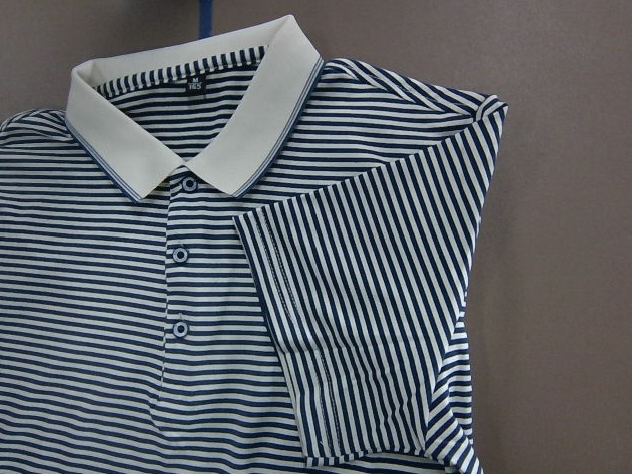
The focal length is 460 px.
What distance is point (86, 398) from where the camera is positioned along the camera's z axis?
31.6 centimetres

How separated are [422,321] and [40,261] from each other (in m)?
0.272

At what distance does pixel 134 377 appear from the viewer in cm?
31.2

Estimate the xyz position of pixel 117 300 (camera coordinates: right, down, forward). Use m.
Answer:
(-0.138, 0.044, 0.323)

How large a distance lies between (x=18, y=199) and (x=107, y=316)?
0.116 meters

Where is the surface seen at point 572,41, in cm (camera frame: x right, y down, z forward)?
(16.3, -12.5, 29.3)

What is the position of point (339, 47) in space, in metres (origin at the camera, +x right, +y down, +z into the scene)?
(0.016, -0.132, 0.322)

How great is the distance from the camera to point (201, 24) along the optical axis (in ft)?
1.124

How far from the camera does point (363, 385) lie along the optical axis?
0.284m

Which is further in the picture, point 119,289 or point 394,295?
point 119,289

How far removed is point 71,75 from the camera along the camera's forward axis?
327 mm

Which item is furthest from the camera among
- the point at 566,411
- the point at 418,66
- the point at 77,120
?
the point at 77,120

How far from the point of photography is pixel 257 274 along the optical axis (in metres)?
0.306

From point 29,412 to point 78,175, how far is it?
0.170 m

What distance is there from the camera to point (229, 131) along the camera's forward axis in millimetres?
319

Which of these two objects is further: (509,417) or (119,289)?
(119,289)

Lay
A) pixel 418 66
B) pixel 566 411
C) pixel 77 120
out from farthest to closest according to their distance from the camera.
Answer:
pixel 77 120
pixel 418 66
pixel 566 411

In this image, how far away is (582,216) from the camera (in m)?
0.280

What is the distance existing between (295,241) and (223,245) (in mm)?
50

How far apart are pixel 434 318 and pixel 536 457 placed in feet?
0.322

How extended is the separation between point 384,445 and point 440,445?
3.4 cm

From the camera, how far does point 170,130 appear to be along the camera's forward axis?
334 mm

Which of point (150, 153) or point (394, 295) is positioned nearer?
point (394, 295)
